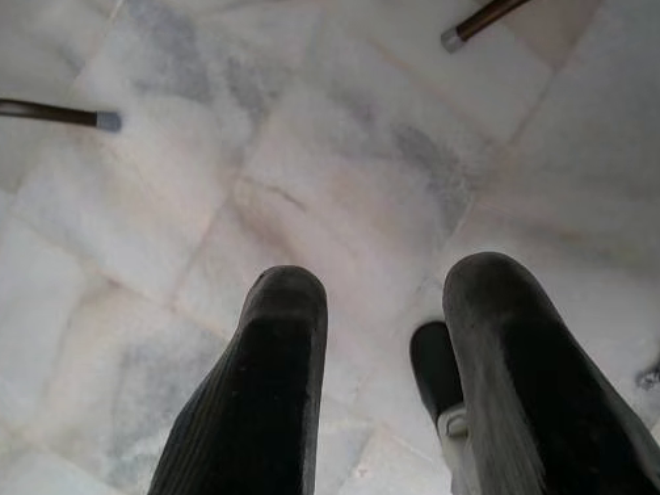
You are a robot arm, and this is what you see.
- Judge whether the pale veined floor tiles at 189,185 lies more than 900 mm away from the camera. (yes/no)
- No
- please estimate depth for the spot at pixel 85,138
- 753 mm
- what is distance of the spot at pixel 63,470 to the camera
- 731 mm
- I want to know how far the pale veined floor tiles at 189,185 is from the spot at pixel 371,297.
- 283 mm
